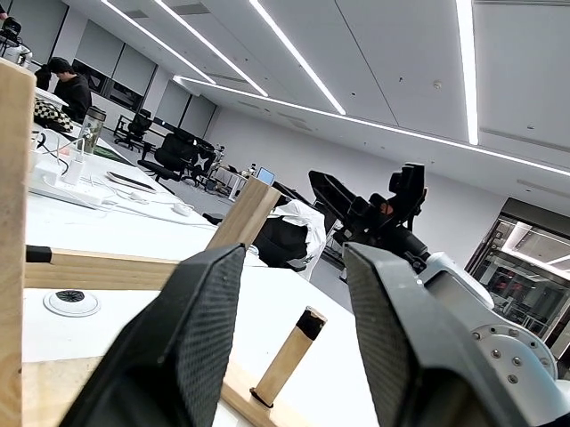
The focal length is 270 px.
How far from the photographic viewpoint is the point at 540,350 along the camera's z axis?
182 mm

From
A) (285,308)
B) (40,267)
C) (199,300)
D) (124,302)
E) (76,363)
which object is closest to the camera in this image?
(199,300)

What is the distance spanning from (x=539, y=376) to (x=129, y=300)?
441 mm

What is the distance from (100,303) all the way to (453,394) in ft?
1.354

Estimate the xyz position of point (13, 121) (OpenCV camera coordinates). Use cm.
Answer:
(-12.8, -5.2, 12.3)

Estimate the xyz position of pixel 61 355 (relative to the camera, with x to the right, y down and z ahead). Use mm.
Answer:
(-223, 119, 261)

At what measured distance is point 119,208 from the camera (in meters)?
0.720

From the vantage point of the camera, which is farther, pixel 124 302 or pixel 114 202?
pixel 114 202

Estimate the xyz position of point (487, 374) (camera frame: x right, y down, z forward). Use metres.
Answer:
(0.033, 0.024, 0.045)

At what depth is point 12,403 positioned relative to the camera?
0.508 ft

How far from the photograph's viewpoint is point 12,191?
13.0cm

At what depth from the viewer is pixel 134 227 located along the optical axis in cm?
64.5

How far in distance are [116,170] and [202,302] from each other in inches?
48.64

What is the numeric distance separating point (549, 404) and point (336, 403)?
274 millimetres

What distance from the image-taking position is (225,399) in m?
0.295

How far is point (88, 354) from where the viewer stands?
10.83 inches

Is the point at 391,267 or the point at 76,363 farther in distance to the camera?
the point at 76,363

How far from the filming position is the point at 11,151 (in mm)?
125

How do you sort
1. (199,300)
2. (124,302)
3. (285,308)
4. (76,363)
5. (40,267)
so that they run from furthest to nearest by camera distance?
(285,308)
(124,302)
(76,363)
(40,267)
(199,300)

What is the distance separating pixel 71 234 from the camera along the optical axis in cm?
48.5

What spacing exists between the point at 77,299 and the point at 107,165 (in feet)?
3.142

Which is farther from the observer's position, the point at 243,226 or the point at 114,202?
the point at 114,202

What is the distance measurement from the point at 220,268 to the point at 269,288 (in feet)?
1.958
